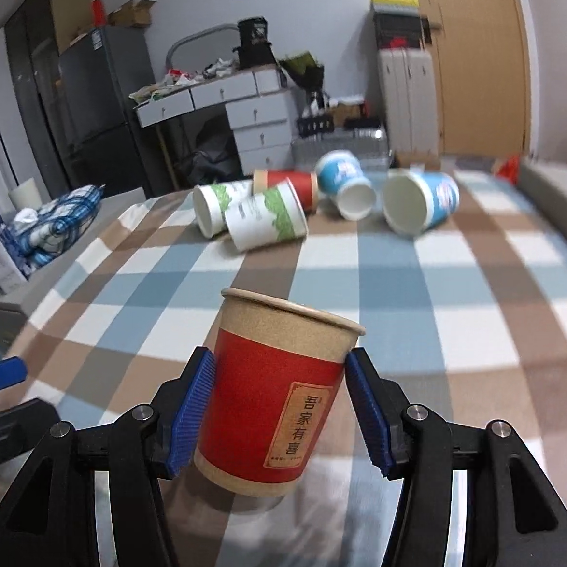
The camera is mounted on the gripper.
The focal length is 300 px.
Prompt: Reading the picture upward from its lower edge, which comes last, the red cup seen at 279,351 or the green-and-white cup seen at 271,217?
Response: The green-and-white cup.

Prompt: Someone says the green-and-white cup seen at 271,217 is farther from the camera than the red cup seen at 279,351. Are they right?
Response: Yes.

